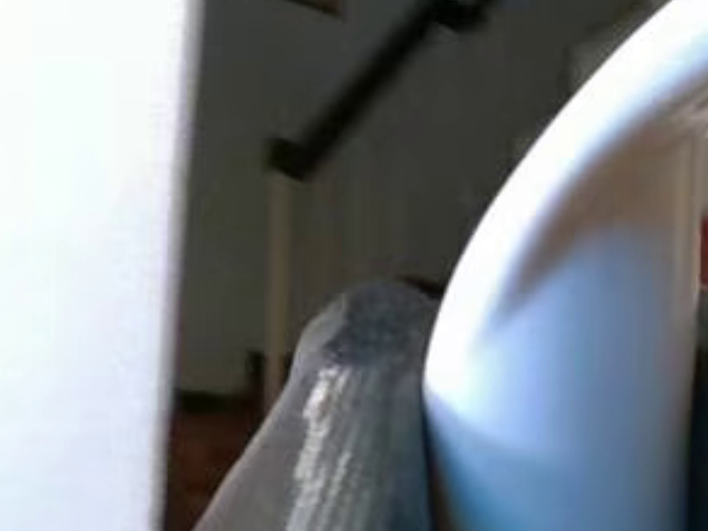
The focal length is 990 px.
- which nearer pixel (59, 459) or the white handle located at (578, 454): white handle located at (578, 454)
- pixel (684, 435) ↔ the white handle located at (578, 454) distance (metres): 0.009
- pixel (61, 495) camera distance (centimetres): 49.8
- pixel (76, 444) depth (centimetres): 50.8
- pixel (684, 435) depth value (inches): 2.7
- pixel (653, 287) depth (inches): 2.6
